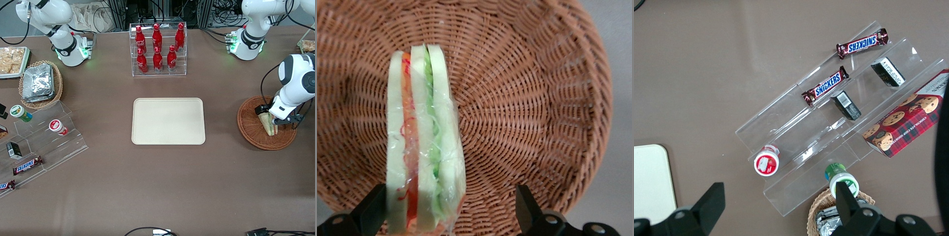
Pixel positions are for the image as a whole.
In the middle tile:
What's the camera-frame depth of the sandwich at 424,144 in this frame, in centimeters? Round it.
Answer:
It's roughly 15 centimeters from the lens.
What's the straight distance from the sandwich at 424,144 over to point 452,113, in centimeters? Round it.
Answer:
About 3 centimeters, straight-line.
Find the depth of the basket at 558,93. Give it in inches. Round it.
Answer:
About 8 inches from the camera.
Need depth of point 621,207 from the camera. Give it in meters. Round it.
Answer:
It's 0.27 meters away.
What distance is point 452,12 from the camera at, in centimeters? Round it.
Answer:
The depth is 20 centimeters.
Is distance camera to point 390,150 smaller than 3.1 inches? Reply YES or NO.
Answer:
NO.
